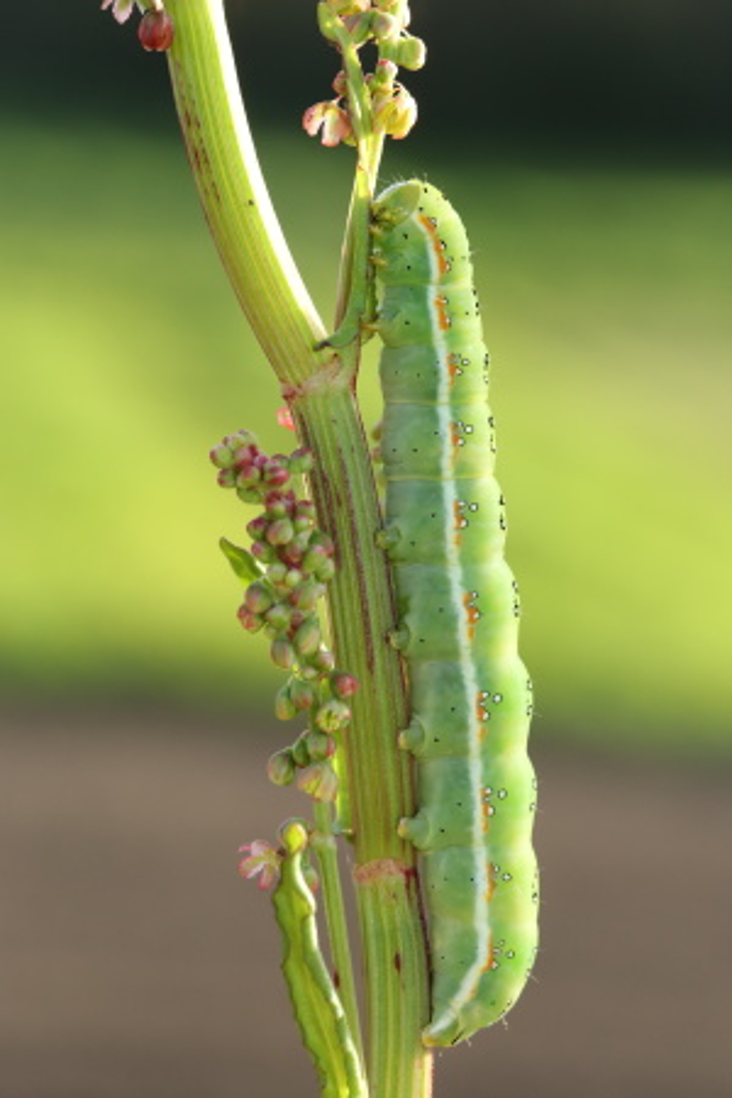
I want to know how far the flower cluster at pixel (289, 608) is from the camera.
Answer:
10.8 centimetres.
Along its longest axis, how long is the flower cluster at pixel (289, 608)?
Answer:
1.5 centimetres.
